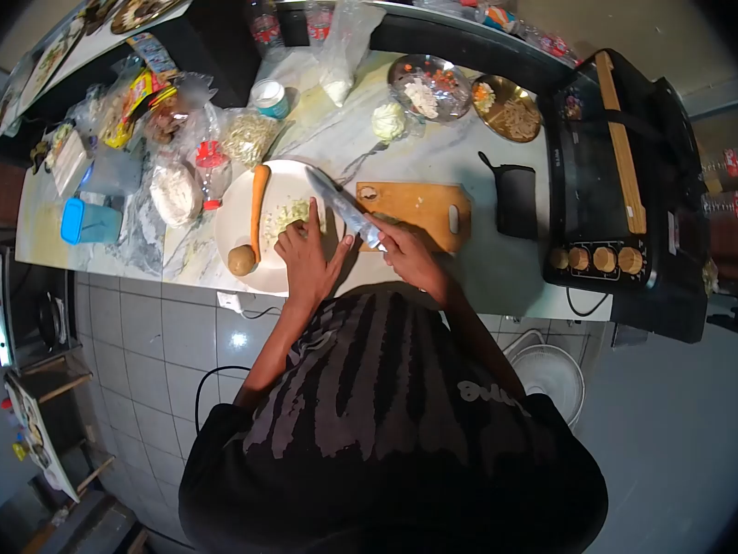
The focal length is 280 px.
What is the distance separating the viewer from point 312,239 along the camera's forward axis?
43.8 centimetres

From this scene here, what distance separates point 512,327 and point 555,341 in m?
0.366

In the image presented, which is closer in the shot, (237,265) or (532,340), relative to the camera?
(237,265)

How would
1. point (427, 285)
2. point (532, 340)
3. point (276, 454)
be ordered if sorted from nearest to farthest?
point (276, 454)
point (427, 285)
point (532, 340)

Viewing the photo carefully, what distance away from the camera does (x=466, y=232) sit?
54.9 centimetres

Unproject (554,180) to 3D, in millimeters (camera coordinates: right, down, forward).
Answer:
(434, -229, 534)

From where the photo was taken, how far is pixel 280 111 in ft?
1.562

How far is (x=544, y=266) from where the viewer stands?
57.6cm

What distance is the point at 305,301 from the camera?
1.440 ft

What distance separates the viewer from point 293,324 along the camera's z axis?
0.432 metres

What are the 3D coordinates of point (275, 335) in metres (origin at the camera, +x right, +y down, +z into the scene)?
(-0.150, 0.094, 0.433)

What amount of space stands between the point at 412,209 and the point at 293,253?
0.239 m

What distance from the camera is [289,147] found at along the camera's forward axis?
0.523 meters

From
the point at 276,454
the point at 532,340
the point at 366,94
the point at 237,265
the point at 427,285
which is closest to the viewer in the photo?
the point at 276,454

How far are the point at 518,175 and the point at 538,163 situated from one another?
8.5 centimetres

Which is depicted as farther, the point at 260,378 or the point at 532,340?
the point at 532,340

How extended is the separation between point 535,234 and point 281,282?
1.845 ft

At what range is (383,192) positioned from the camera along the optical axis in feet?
1.723

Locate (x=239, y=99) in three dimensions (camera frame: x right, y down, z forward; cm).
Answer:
(-27.5, -38.6, 48.0)

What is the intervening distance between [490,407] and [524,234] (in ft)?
1.517

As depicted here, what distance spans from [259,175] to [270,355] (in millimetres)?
330

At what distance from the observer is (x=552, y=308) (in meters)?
0.573

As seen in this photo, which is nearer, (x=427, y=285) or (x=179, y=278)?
(x=427, y=285)
